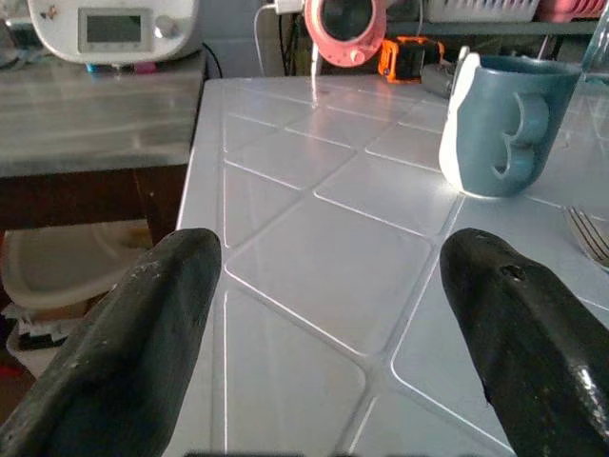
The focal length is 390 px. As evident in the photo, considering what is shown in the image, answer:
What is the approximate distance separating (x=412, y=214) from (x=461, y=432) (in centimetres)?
15.3

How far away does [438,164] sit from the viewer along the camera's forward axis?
0.339 metres

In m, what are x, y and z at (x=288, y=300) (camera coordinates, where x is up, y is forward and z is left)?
(-0.036, 0.192, 0.009)

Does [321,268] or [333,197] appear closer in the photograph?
[321,268]

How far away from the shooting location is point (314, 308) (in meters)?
0.187

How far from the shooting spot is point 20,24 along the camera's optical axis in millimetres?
750

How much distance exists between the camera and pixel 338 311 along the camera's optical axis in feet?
0.608

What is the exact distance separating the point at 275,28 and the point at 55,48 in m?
0.438

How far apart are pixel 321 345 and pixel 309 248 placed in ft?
0.243

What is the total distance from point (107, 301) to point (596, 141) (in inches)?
18.95

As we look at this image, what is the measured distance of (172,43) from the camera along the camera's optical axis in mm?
651

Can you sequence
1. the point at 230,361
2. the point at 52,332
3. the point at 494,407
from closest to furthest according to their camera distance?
the point at 494,407 < the point at 230,361 < the point at 52,332

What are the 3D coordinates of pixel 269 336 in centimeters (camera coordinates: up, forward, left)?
(-4.9, 17.2, 1.7)

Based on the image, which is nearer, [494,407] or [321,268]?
[494,407]

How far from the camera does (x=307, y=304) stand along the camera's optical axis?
0.190m

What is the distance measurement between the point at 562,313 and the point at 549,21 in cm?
85.1

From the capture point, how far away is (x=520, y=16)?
680 mm

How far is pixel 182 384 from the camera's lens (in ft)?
0.242

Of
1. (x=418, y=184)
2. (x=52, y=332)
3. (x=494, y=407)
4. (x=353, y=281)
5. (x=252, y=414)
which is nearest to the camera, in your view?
(x=494, y=407)

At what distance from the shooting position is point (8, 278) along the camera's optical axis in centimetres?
83.1

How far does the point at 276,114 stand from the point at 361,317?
0.343m

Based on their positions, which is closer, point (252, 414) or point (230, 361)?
point (252, 414)

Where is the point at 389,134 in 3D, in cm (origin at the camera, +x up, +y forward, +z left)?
(9.7, 40.3, -8.7)
